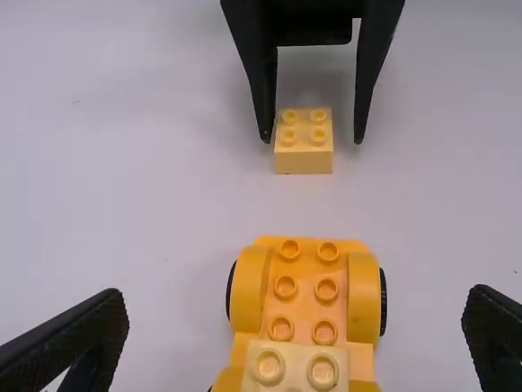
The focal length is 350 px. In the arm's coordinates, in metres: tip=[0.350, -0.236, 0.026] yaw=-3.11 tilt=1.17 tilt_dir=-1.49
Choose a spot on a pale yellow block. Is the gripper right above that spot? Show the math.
Pale yellow block: pixel (296, 369)
Going straight down, the gripper lands at: (305, 334)
Error right in the picture ≈ -0.003 m
Error up in the picture ≈ -0.010 m
Picture right, in the arm's axes = (cos(yaw), sin(yaw)) = (cos(-3.11), sin(-3.11)) = (-1.000, -0.032)
Picture up, in the arm's axes = (-sin(yaw), cos(yaw)) = (0.032, -1.000)
Move = error right × picture right + error up × picture up = -0.003 × (-1.000, -0.032) + (-0.010) × (0.032, -1.000) = (0.003, 0.010) m
Target = tip + move = (0.350, -0.236) + (0.003, 0.010) = (0.353, -0.226) m
Distance to move = √(0.003² + 0.010²) = 0.010 m
Lined up (within 0.02 m)? 0.010 < 0.02, so yes
